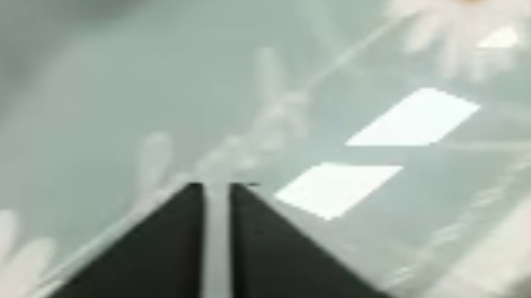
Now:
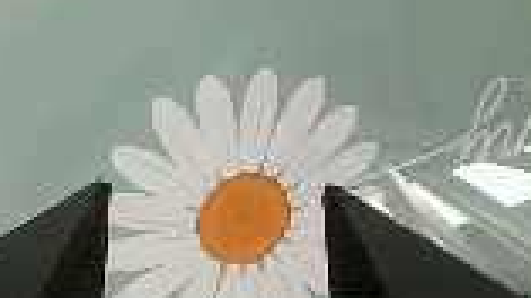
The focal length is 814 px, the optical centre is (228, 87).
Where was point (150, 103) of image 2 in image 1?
out of view
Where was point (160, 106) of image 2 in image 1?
out of view
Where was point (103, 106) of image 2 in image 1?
out of view
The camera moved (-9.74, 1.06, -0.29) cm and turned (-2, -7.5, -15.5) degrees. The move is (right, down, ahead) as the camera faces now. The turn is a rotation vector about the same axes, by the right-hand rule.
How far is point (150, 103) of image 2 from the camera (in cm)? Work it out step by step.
Match in image 1: out of view, so can't triangulate
Estimated depth ≈ 28.0 cm
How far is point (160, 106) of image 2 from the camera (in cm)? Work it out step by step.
Match in image 1: out of view, so can't triangulate
Estimated depth ≈ 28.2 cm
